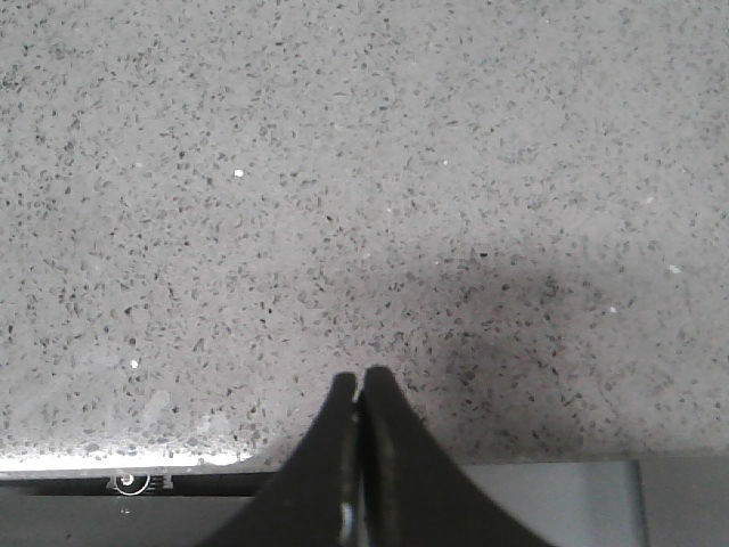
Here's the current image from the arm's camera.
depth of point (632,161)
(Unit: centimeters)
Approximately 22.7 centimeters
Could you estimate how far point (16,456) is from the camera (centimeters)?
Approximately 19.0 centimeters
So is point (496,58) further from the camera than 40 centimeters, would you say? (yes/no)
No
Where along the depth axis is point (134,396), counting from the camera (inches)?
Approximately 7.7 inches
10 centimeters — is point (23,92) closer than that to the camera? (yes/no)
No
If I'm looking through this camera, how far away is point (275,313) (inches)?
Approximately 8.1 inches
